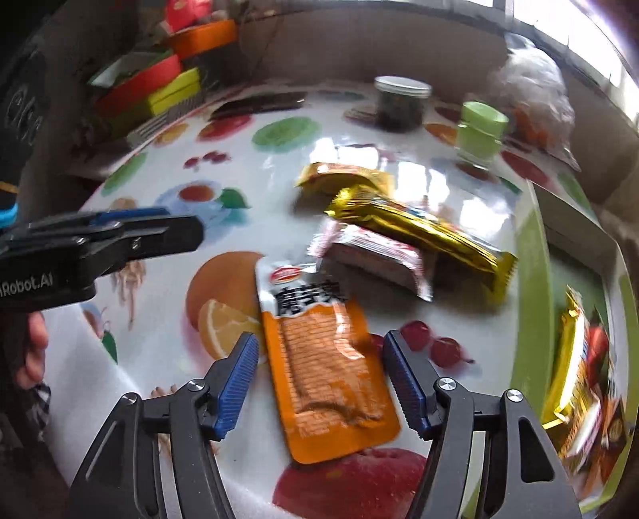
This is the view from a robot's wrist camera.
What's the distance from my viewpoint to the point at <477, 347>? In millimeters, please.
Answer:
114
I need to know if the pink-and-white packet located at <380, 255> is closer than 60 millimetres to the camera.
Answer:
no
distance the pink-and-white packet located at <380, 255> and the orange snack packet located at <328, 359>
In millimeters, please.
Answer:
61
Which object lies further away from the lens, the orange snack packet located at <328, 359> or the point at <406, 367>?
Answer:
orange snack packet located at <328, 359>
Is the long gold bar located at <419, 231> or the yellow packet located at <343, 175> the nearer one?
Answer:
long gold bar
The point at <338, 432> or the point at <223, 222>: which one is nearer the camera?
Answer:
point at <338, 432>
